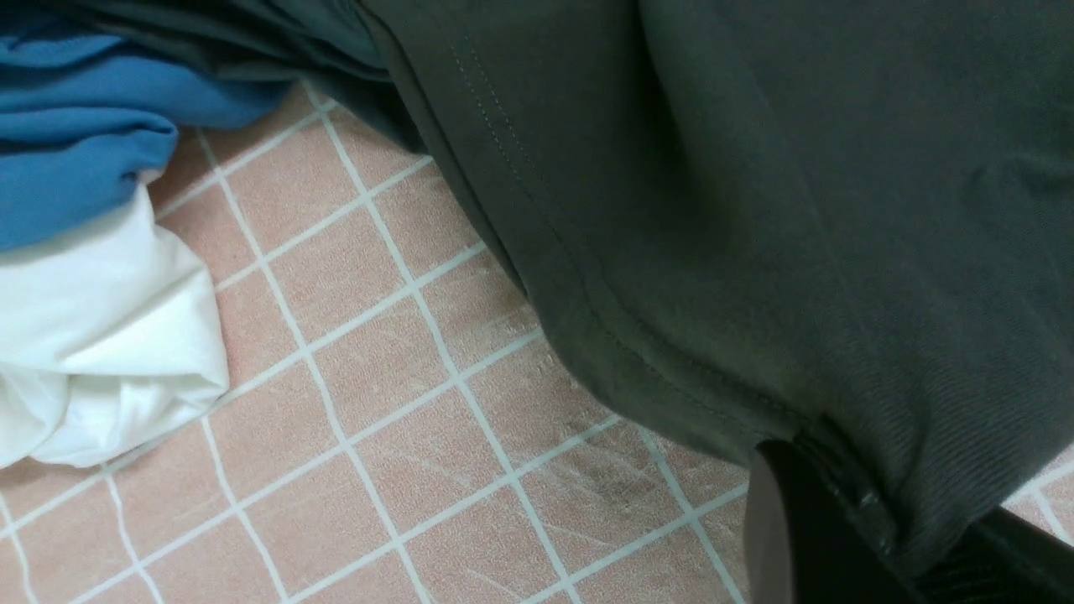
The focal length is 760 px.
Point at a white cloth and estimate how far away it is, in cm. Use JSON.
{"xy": [113, 359], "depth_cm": 26.4}
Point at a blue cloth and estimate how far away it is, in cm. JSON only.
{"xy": [98, 99], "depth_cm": 24.9}
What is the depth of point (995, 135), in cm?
21.1
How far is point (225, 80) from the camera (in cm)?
27.3
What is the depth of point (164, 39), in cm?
25.6
